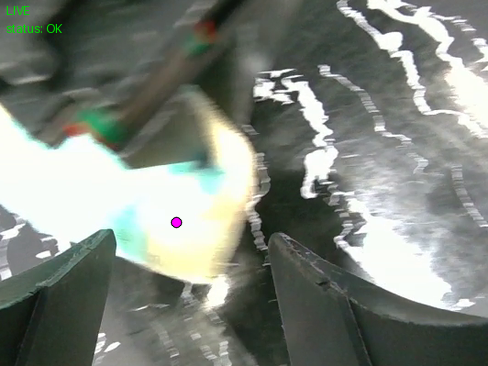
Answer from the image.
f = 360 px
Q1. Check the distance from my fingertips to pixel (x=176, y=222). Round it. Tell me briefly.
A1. 1cm.

